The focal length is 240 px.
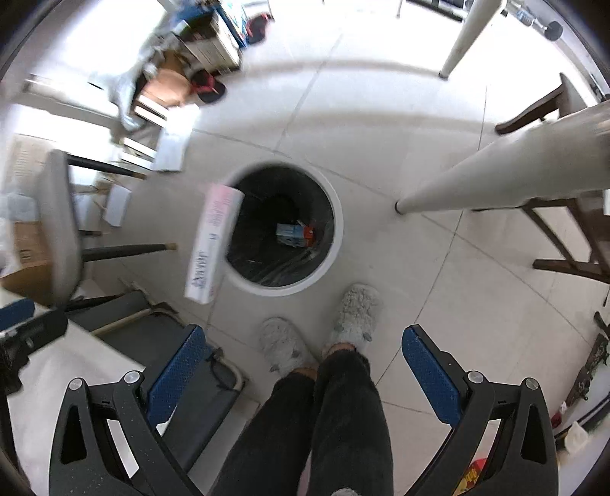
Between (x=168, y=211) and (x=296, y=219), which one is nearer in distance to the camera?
(x=296, y=219)

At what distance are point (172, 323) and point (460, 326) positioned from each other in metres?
0.916

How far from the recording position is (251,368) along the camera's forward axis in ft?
2.259

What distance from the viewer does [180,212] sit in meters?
0.680

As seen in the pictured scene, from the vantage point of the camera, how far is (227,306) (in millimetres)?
680

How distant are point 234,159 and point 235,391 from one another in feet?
2.257

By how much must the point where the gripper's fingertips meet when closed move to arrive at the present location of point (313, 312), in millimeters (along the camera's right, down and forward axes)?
(33, 117, 512)

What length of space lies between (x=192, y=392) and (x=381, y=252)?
2.064 ft

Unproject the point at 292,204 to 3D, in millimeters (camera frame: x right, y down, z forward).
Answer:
(-22, -127, 556)

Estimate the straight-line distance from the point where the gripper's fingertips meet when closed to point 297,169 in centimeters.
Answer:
30.3

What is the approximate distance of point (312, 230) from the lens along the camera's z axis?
546 millimetres

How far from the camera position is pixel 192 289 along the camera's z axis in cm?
37.3

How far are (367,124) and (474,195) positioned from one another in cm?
47.3

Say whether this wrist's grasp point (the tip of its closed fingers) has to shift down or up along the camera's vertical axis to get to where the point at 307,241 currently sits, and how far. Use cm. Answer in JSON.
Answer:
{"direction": "up", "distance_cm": 7.5}

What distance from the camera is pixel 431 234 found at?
0.569 m

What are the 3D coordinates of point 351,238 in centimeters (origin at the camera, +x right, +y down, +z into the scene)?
(13.2, -5.0, 60.8)

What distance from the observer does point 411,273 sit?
1.934 feet

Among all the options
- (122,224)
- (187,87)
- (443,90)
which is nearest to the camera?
(443,90)

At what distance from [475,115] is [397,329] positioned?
2.428ft

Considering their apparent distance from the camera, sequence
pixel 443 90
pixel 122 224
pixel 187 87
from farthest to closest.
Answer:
pixel 122 224 → pixel 187 87 → pixel 443 90

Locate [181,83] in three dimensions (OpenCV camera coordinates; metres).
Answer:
(-0.431, -0.624, 0.585)

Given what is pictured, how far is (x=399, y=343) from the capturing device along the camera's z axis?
61.3cm

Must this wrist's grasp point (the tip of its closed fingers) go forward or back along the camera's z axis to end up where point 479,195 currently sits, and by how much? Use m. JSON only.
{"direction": "forward", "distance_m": 0.067}

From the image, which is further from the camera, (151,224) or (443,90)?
(151,224)

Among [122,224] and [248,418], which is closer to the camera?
[248,418]

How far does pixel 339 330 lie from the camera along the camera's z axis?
0.556m

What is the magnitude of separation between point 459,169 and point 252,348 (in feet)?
2.274
